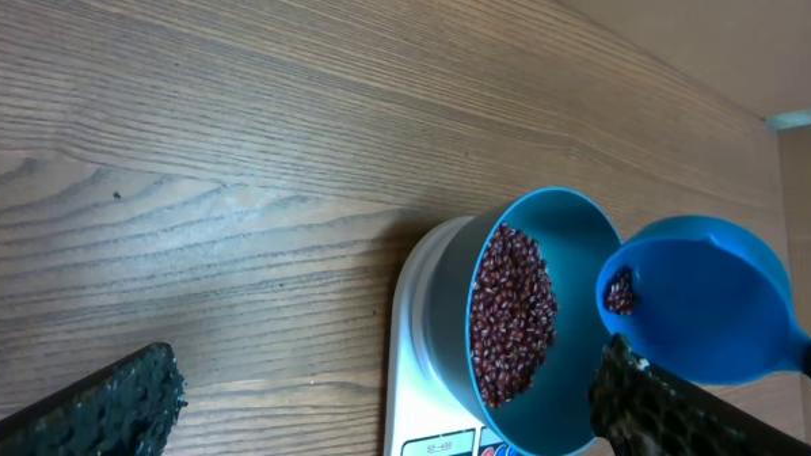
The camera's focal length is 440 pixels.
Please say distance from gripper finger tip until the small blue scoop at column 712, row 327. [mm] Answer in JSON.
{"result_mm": 213}

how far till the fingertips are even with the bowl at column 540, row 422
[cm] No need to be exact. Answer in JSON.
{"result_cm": 13}

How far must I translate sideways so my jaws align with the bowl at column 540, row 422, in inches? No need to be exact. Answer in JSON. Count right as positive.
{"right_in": 4}

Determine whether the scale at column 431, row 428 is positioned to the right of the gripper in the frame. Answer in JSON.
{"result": true}

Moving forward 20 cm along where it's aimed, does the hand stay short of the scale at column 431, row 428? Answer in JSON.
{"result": false}

